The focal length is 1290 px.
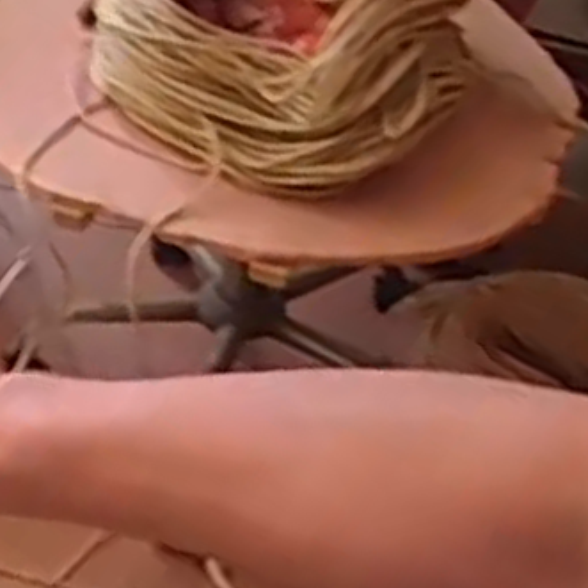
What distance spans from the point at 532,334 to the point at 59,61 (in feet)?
1.737

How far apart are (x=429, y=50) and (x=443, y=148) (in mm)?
81

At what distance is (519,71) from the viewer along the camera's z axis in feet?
3.900

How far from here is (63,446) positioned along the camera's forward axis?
1.514 ft

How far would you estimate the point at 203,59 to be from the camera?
40.01 inches

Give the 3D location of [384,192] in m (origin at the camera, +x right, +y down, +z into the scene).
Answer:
(0.072, -0.081, 1.041)

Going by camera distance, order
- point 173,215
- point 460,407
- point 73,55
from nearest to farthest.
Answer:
point 460,407, point 173,215, point 73,55

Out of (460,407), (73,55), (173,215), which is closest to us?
(460,407)

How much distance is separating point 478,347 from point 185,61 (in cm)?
42.3

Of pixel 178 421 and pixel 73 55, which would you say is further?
pixel 73 55

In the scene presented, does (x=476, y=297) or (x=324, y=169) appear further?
(x=476, y=297)

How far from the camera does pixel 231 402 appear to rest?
1.522 ft

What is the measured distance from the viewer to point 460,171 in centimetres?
106.2

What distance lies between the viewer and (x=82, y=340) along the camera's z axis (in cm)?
131.9

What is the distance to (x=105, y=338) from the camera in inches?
52.05

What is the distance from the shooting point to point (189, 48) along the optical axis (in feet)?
3.336

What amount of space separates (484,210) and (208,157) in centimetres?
22.3

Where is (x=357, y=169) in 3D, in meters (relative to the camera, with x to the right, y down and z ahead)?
(0.050, -0.097, 1.014)

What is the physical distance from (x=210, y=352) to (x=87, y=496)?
88.2 cm

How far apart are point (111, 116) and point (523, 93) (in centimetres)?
36.6

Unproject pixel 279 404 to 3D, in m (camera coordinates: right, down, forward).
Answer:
(-0.005, 0.039, 0.460)

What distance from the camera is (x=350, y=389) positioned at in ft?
1.509
